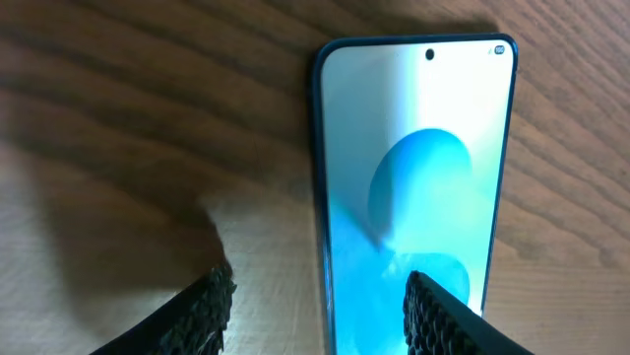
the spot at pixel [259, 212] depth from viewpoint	10 cm
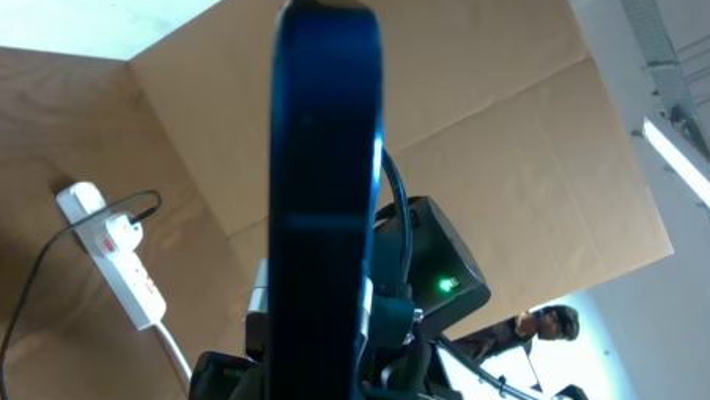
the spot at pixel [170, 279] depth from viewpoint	77 cm
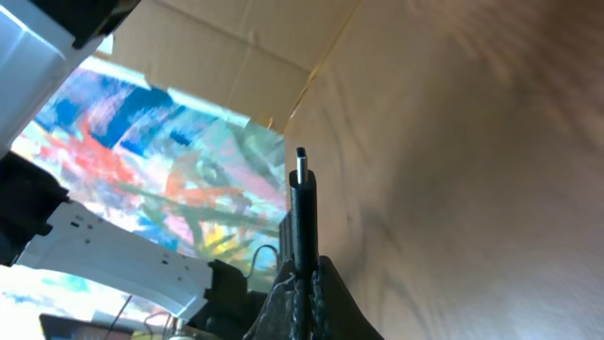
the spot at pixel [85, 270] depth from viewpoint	32 cm
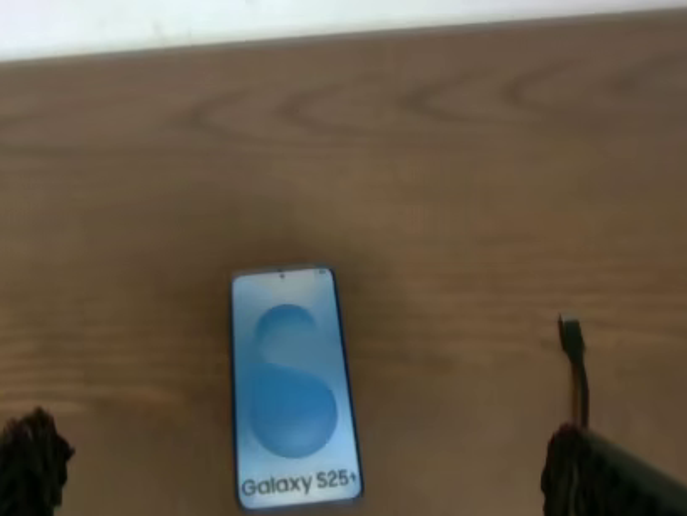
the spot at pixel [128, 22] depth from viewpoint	49 cm
